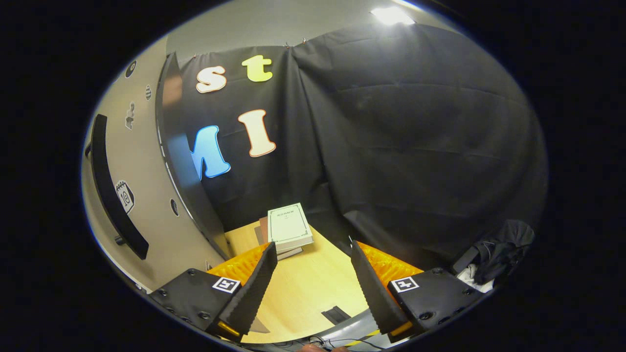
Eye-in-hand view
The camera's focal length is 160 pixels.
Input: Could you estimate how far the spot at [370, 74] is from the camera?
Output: 21.8 inches
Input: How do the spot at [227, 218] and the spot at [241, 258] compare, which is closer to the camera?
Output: the spot at [241, 258]
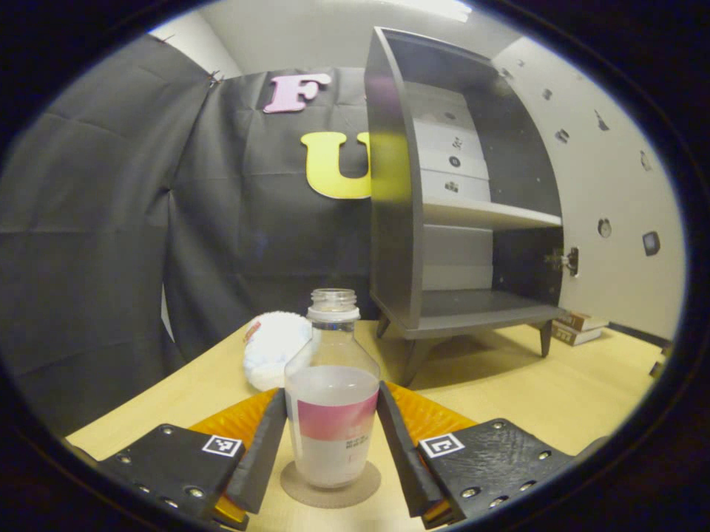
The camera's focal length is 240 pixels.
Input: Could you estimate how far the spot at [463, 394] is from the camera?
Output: 12.2 inches
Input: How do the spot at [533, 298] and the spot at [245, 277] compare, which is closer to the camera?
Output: the spot at [533, 298]
